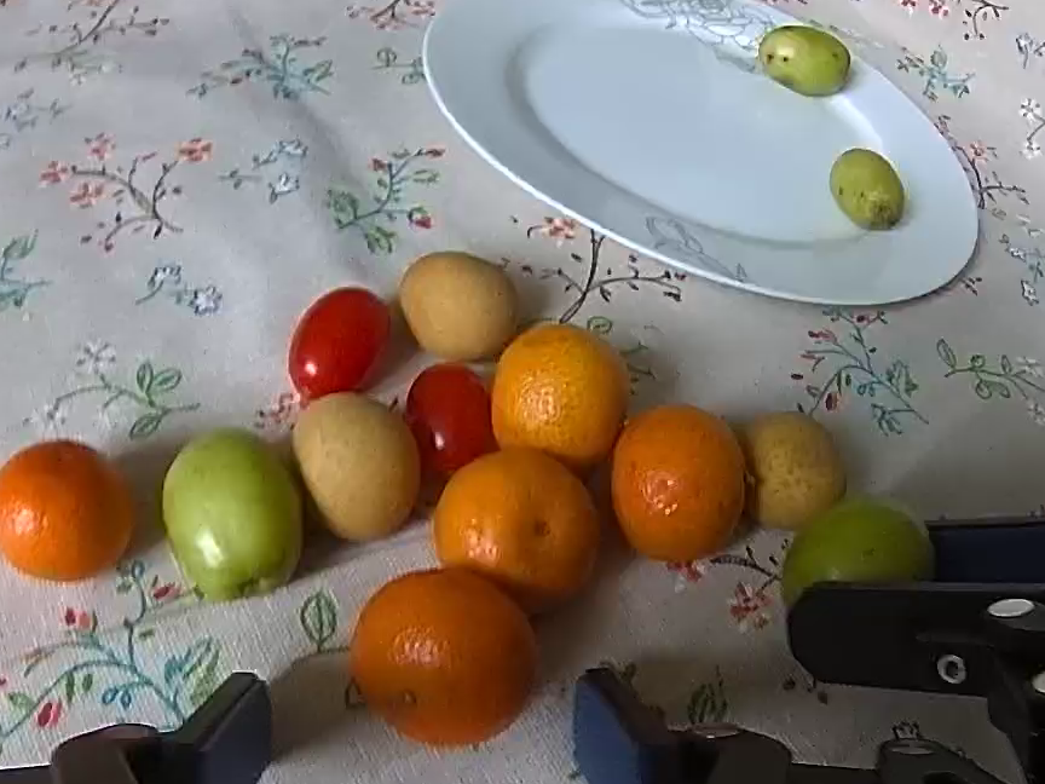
Query: How wide must the gripper open to fit around the orange at (x=442, y=651)? Give it in m.
Result: 0.033 metres
Query: How wide does the hand have to open to take the green fruit at (x=234, y=514)? Give it in m.
Result: 0.027 metres
